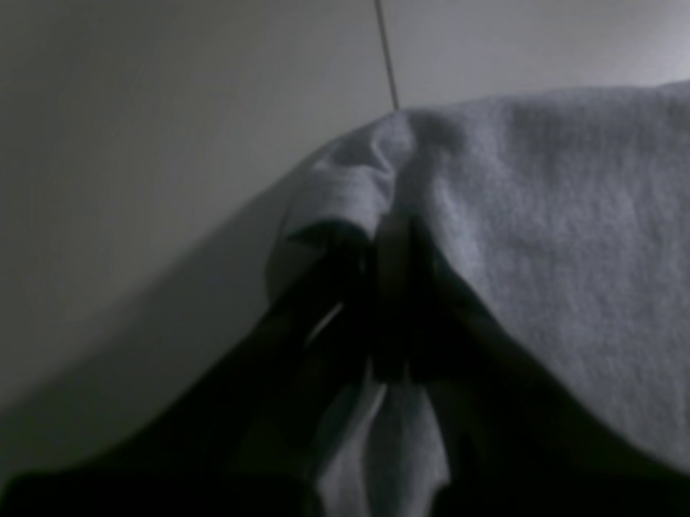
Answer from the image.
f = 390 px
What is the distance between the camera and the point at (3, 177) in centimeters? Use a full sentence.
The point at (3, 177) has a depth from the camera of 11.5 cm.
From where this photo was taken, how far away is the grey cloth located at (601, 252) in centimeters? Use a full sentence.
From the lens, the grey cloth located at (601, 252) is about 11.6 cm away.
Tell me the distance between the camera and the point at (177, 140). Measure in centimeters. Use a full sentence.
The camera is separated from the point at (177, 140) by 11.7 cm.
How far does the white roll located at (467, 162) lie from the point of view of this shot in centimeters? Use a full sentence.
I can't tell, because I don't see any white roll.
